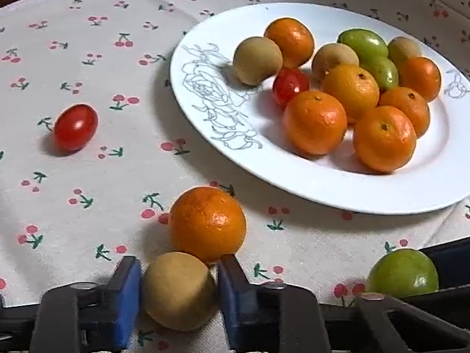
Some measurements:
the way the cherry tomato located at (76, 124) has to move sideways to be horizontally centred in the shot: right.
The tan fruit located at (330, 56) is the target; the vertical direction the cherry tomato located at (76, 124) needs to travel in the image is up.
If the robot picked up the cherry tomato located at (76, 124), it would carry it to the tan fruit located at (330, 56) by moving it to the right in the frame.
